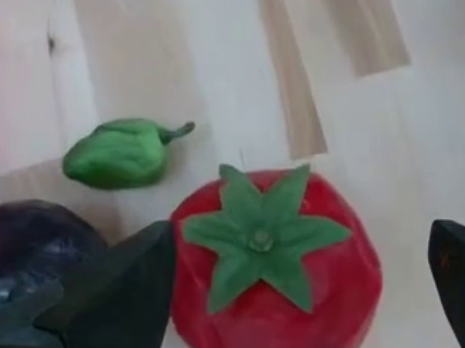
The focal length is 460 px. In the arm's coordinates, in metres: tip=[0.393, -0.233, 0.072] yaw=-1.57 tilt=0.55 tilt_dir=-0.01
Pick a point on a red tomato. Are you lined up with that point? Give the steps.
Red tomato: pixel (274, 345)
Spot straight below the gripper: (299, 246)
Gap right in the image ≈ -0.007 m
Gap up in the image ≈ -0.026 m
Image right, in the arm's axes = (cos(yaw), sin(yaw)) = (cos(-1.57), sin(-1.57)) = (0.001, -1.000)
Image up, in the arm's axes = (-sin(yaw), cos(yaw)) = (1.000, 0.001)
Move = gap right × image right + gap up × image up = -0.007 × (0.001, -1.000) + (-0.026) × (1.000, 0.001) = (-0.026, 0.007) m
New position = tip + move = (0.393, -0.233) + (-0.026, 0.007) = (0.367, -0.226) m
Distance to move = √((-0.026)² + 0.007²) = 0.027 m
Lined up (within 0.02 m)? 0.027 ≥ 0.02, so no
